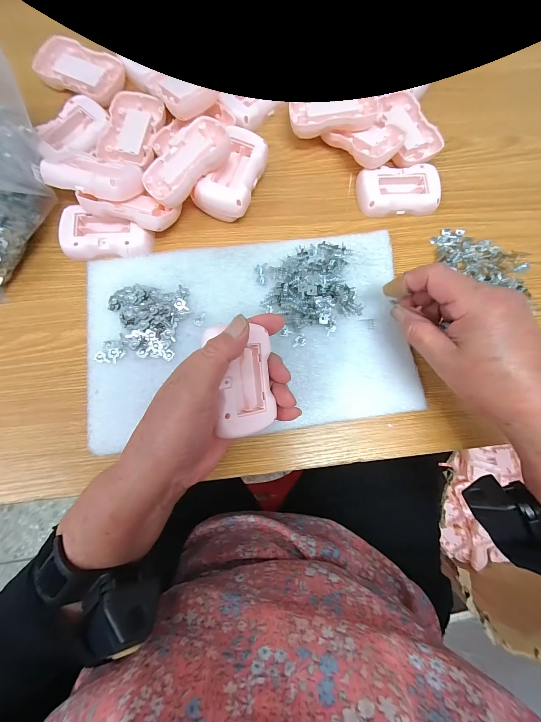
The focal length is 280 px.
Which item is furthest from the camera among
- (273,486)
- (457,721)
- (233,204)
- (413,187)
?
(273,486)

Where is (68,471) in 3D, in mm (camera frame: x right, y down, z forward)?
(-183, 100, 256)

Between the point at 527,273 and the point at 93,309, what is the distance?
0.457 meters

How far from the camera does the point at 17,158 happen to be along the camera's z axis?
25.7 centimetres

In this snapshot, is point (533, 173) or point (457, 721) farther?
point (533, 173)

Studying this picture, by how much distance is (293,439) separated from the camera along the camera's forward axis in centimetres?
26.5

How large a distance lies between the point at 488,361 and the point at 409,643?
198 mm

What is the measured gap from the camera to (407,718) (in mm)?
150

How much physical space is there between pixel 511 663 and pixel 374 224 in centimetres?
113.9

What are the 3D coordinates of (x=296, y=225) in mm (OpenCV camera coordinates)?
(29, -147, 306)

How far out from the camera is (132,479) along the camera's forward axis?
0.179m

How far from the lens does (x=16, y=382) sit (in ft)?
0.901

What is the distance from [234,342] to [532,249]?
35.3 cm

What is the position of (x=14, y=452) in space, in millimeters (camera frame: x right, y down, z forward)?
(-238, 85, 261)

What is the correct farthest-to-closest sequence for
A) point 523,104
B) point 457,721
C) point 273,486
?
point 273,486
point 523,104
point 457,721

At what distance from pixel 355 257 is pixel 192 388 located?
0.219 meters

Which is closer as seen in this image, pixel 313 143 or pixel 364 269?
pixel 364 269

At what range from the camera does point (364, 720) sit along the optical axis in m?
0.152

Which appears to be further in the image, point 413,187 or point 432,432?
point 413,187

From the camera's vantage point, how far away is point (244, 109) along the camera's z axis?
1.007 ft

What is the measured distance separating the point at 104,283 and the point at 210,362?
178 millimetres

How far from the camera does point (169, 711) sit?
159 mm

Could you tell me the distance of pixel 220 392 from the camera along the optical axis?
20.2cm
